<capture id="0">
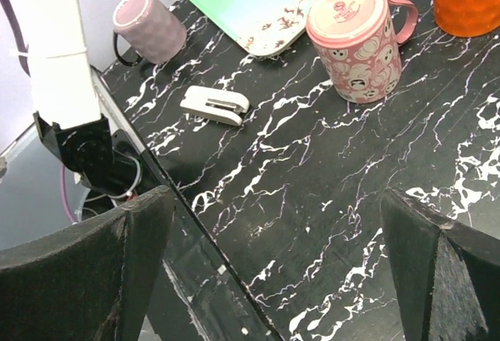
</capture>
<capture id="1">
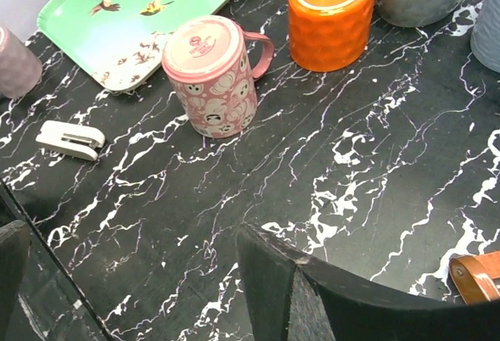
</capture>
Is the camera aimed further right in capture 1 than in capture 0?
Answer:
yes
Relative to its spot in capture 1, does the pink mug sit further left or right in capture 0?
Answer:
right
